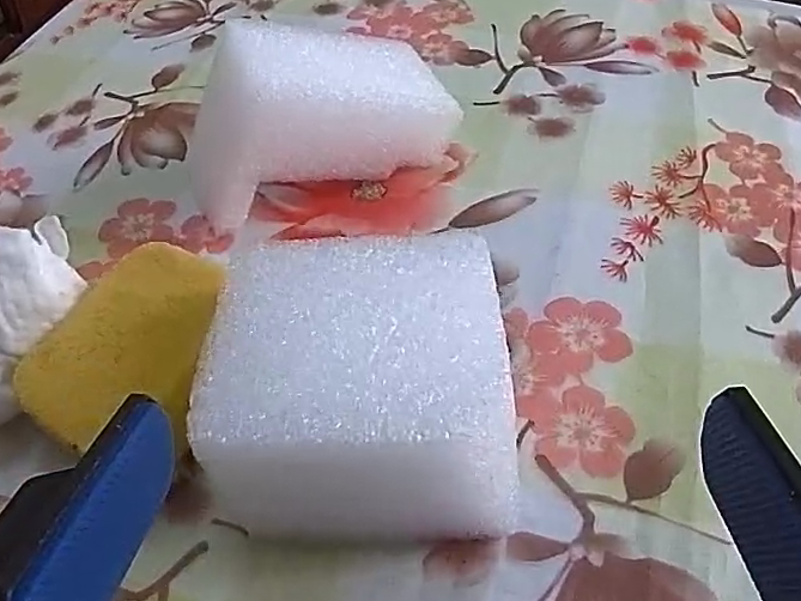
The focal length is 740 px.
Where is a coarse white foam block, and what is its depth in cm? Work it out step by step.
Pixel: (351, 410)
Opposite edges: (193, 397), (511, 383)
Size in the image = sqrt((511 - 193)^2 + (397 - 383)^2) = 318 px
Physical size: about 6.8 cm
Depth = focal length * physical size / size in the image = 740 * 6.8 / 318 = 15.8 cm
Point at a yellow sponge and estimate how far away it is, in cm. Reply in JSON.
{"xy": [132, 334], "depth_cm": 18.8}
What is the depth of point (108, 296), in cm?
19.8
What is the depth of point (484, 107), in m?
0.307
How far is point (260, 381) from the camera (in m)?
0.152
